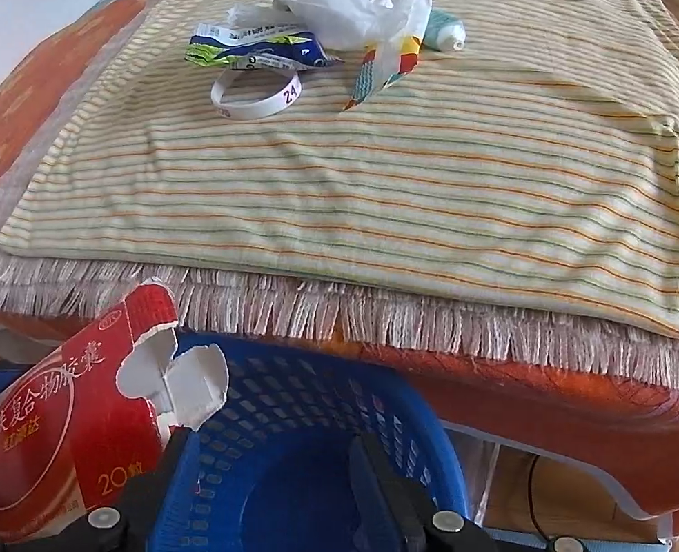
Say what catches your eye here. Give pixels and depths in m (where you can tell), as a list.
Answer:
- striped cloth (405,179): 0.203 m
- colourful wrapper (388,62): 0.232 m
- small tube (446,34): 0.244 m
- orange cover (612,400): 0.144 m
- white wristband (257,93): 0.263 m
- blue perforated basket (294,545)

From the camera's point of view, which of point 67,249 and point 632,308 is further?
point 67,249

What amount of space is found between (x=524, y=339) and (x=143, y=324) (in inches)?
5.75

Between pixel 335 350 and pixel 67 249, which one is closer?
pixel 335 350

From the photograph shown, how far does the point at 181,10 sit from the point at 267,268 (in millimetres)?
397

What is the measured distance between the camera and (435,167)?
20.3cm

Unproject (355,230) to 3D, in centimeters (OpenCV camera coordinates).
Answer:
(0.8, -2.1, 19.1)

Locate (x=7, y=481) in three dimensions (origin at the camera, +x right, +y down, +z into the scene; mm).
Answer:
(-128, 78, 114)

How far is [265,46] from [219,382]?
0.667 feet

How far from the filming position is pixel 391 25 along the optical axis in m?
0.24

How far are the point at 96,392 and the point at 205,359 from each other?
42mm

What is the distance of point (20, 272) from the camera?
24.0cm

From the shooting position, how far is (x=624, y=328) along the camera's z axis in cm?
15.1

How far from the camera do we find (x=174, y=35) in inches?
14.16

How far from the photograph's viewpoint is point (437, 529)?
0.07m

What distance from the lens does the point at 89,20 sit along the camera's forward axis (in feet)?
2.07

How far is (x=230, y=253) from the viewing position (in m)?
0.20

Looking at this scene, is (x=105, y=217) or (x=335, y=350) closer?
(x=335, y=350)
